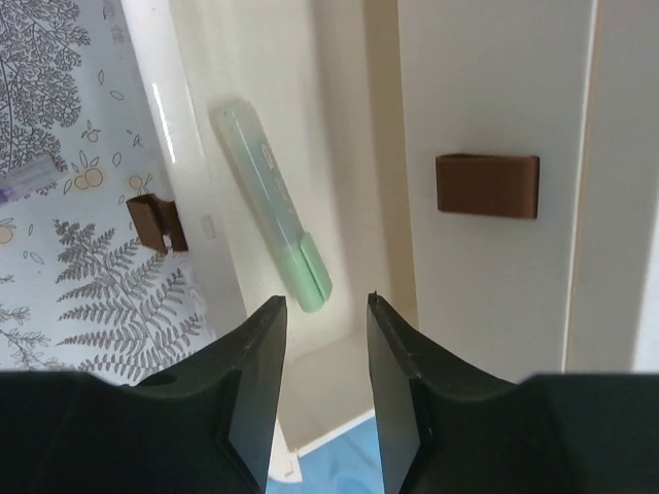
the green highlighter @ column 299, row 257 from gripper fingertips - 74 mm
